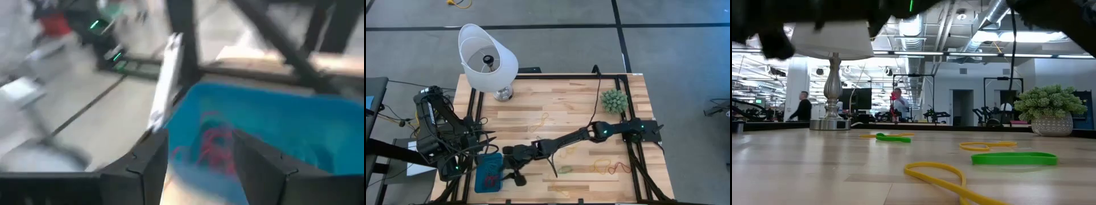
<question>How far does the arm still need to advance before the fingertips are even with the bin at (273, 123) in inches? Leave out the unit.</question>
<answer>5</answer>
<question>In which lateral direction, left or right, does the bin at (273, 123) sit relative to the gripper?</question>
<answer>right</answer>
